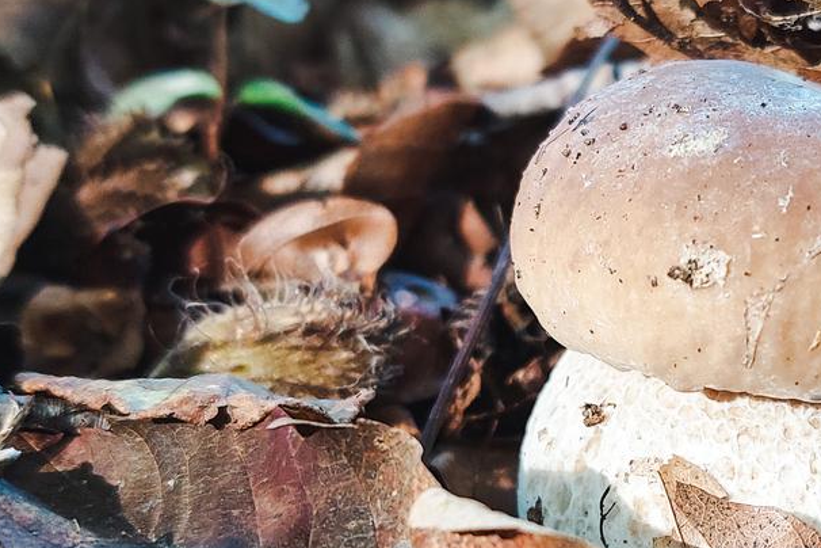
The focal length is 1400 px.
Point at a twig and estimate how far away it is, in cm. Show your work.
Pixel: (496, 280)
Edges: (422, 452), (607, 35)
Span in the image = √((607 − 422)² + (452 − 35)²) = 456 px
Real span ≈ 5.3 cm
Depth = focal length × real span ÷ span in the image = 1400 × 5.3 ÷ 456 = 16.3 cm
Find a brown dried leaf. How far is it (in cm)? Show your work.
Pixel: (184, 398)
Edges: (15, 381), (356, 411)
Span in the image = √((356 − 15)² + (411 − 381)²) = 342 px
Real span ≈ 3.3 cm
Depth = focal length × real span ÷ span in the image = 1400 × 3.3 ÷ 342 = 13.5 cm
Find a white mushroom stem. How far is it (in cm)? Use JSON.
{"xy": [790, 459], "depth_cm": 13.5}
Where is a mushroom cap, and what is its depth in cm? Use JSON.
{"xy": [804, 228], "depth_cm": 12.3}
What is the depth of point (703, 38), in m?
0.167
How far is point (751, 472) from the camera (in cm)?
13.6
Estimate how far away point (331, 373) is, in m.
0.159
